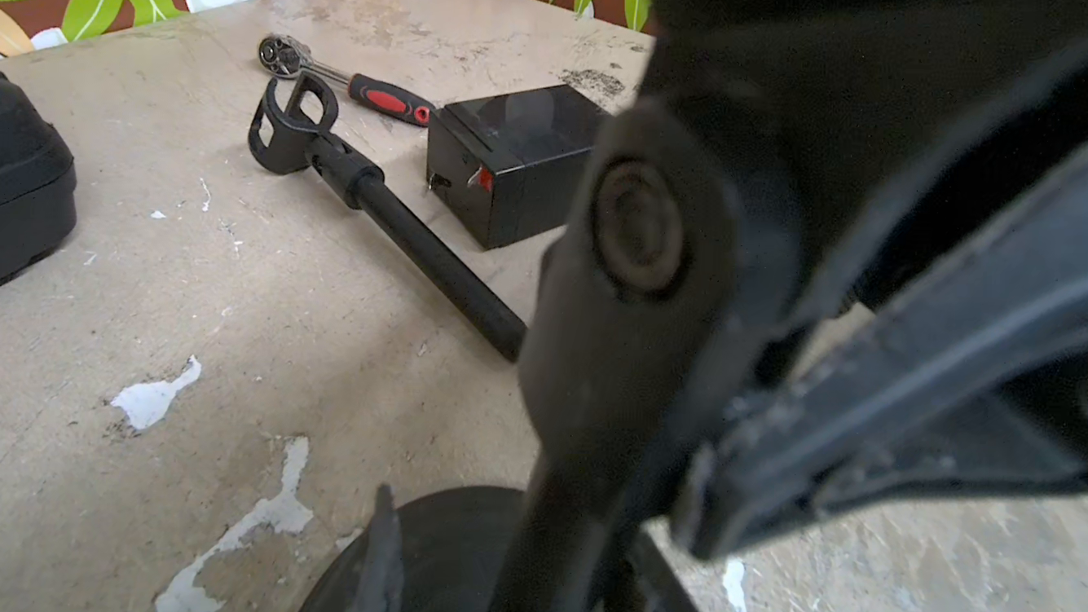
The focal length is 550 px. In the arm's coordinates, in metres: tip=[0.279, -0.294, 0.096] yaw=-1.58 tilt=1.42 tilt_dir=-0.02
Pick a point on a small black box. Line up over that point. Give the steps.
Small black box: at (510, 145)
Going straight down, the gripper lands at: (509, 540)
Gap right in the picture ≈ 0.004 m
Gap up in the picture ≈ 0.204 m
Picture right, in the arm's axes = (cos(yaw), sin(yaw)) = (cos(-1.58), sin(-1.58)) = (-0.009, -1.000)
Picture up, in the arm's axes = (-sin(yaw), cos(yaw)) = (1.000, -0.009)
Move = gap right · picture right + gap up · picture up = 0.004 · (-0.009, -1.000) + 0.204 · (1.000, -0.009) = (0.204, -0.006) m
Target = tip + move = (0.279, -0.294) + (0.204, -0.006) = (0.483, -0.300) m
Length of the move = √(0.204² + (-0.006)²) = 0.204 m
Already lined up (within 0.02 m)? 0.204 ≥ 0.02, so no
